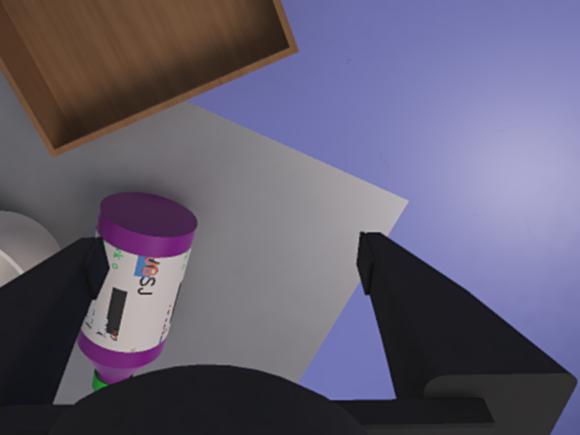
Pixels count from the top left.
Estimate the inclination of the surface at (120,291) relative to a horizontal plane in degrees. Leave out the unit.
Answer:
3
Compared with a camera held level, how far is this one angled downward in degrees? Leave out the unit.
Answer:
68
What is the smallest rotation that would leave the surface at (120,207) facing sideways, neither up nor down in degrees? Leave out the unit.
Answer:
0
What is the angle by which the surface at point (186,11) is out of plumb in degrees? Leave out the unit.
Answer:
90
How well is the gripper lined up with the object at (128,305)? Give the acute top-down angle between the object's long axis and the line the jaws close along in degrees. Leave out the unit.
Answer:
72
